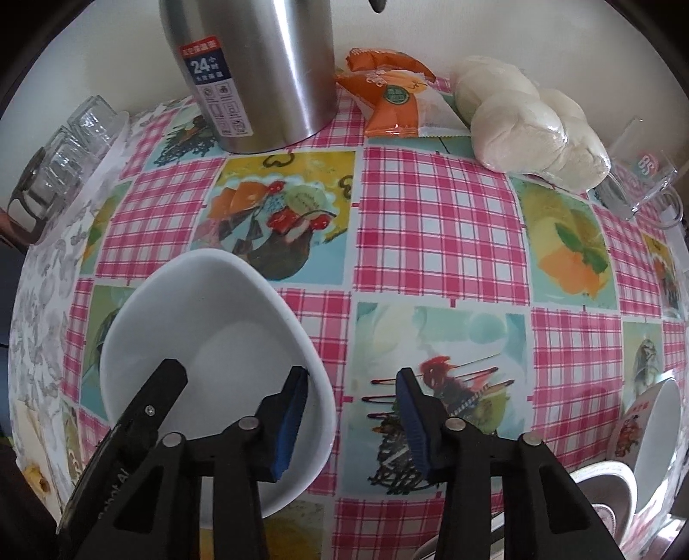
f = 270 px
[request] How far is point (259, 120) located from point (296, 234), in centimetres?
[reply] 10.3 centimetres.
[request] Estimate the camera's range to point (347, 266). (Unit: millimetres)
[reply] 161 millimetres.
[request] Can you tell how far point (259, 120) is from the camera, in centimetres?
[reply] 16.1 centimetres.
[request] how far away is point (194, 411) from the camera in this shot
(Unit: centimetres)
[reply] 13.6 centimetres.
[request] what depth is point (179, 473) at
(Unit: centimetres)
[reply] 5.1 centimetres.
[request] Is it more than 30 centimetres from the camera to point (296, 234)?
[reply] No.
